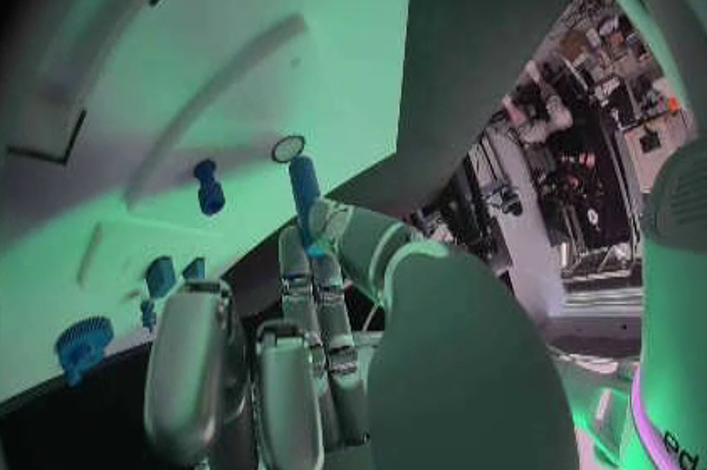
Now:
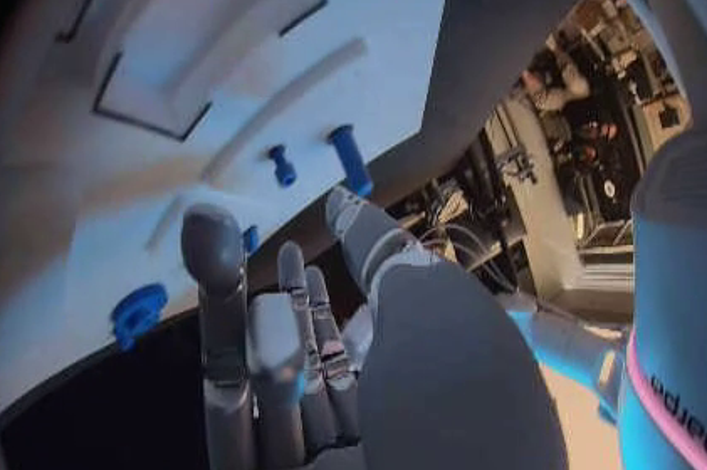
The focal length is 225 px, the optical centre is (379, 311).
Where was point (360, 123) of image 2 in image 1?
[313, 135]
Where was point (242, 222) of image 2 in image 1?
[182, 255]
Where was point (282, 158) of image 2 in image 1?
[212, 178]
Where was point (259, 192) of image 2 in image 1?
[197, 219]
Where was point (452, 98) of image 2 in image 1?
[431, 113]
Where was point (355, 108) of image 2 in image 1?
[303, 113]
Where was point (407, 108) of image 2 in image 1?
[376, 121]
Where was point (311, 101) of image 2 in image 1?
[238, 103]
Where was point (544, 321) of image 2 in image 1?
hidden
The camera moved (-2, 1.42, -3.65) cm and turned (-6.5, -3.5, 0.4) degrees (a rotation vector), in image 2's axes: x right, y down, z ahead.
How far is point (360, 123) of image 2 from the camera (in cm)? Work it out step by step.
Match in image 1: (313, 135)
Lens distortion: too large to triangulate
Depth: about 16.0 cm
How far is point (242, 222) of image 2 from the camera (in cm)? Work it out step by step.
Match in image 1: (182, 255)
Lens distortion: too large to triangulate
Depth: about 17.8 cm
